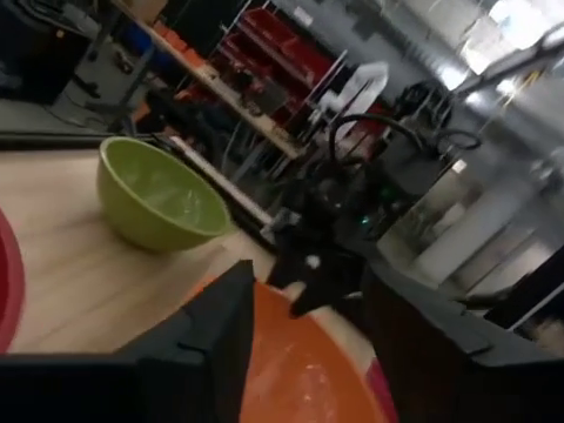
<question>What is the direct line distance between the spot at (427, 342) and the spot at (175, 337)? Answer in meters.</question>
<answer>About 0.045 meters</answer>
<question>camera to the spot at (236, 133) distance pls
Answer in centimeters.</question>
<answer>About 307.8 centimeters</answer>
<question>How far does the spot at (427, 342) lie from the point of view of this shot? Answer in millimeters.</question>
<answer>About 70 millimeters</answer>
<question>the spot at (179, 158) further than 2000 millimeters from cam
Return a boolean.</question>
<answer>False</answer>
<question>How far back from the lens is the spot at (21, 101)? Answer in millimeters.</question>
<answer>About 2317 millimeters</answer>
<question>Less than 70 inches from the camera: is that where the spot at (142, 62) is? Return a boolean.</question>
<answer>False</answer>
